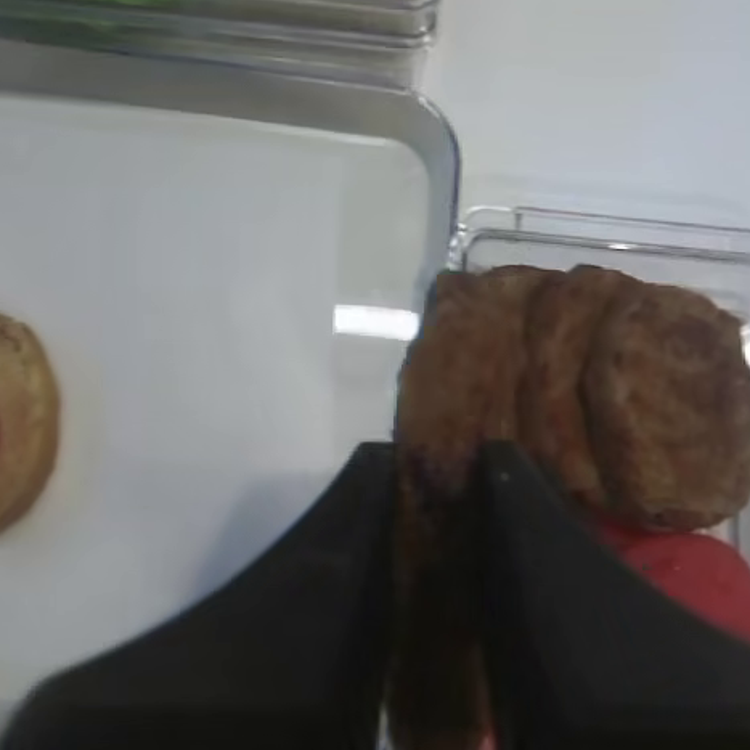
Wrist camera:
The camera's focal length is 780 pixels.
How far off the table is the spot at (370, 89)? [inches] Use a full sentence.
Relative to the table, the height of the spot at (370, 89) is 1in.

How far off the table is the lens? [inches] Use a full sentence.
The camera is 12in above the table.

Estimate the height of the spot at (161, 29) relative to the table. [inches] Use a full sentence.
Measured up from the table, the spot at (161, 29) is at 1in.

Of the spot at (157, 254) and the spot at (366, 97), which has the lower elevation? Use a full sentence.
Of the spot at (157, 254) and the spot at (366, 97), the spot at (157, 254) is lower.

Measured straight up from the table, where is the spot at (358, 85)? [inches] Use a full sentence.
The spot at (358, 85) is 1in above the table.

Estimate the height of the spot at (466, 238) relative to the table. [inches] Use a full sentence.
Relative to the table, the height of the spot at (466, 238) is 1in.

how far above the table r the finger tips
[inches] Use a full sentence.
The fingertips are 7in off the table.

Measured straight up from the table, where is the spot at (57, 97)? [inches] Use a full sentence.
Measured up from the table, the spot at (57, 97) is at 0in.

